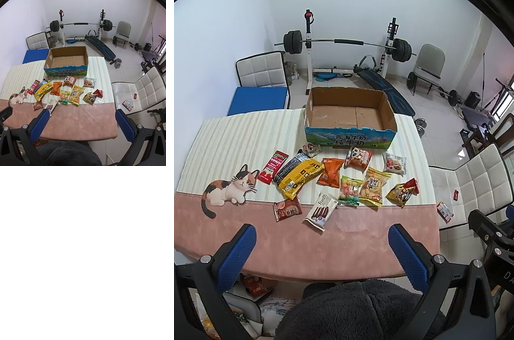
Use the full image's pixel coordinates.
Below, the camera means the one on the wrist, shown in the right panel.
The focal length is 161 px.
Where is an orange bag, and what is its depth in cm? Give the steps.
Pixel: (333, 171)
Edge pixels: (327, 186), (333, 158)
Span in the image = √((333 − 327)² + (186 − 158)²) = 29 px
Actual span ≈ 9.6 cm
Depth = focal length × actual span ÷ span in the image = 161 × 9.6 ÷ 29 = 53.3 cm
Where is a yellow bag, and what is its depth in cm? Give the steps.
Pixel: (298, 174)
Edge pixels: (280, 191), (313, 158)
Span in the image = √((313 − 280)² + (191 − 158)²) = 47 px
Actual span ≈ 15.2 cm
Depth = focal length × actual span ÷ span in the image = 161 × 15.2 ÷ 47 = 52.1 cm
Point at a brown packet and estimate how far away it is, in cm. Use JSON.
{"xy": [287, 209], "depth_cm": 49.0}
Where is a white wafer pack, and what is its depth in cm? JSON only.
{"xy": [321, 210], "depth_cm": 48.7}
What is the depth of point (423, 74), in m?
1.31
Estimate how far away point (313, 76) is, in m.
1.78
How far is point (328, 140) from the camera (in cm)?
54.5
